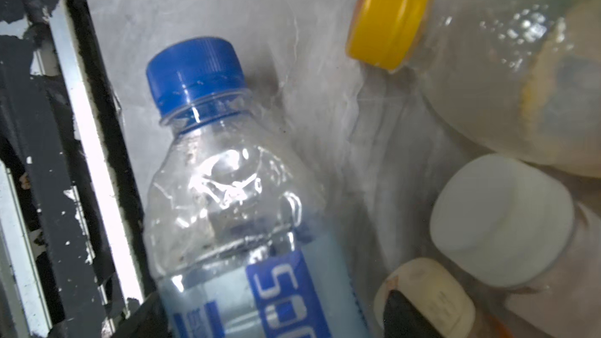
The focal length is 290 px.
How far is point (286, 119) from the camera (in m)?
0.128
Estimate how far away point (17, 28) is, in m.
0.135
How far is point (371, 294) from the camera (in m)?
0.126
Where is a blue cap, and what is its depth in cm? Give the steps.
Position in the image: (195, 69)
Opposite edges: (150, 87), (236, 56)
Apparent size = √((236 − 150)² + (87 − 56)²) = 91 px
Actual size ≈ 2.8 cm
Distance from the camera = focal length × actual size ÷ apparent size = 290 × 2.8 ÷ 91 = 8.9 cm
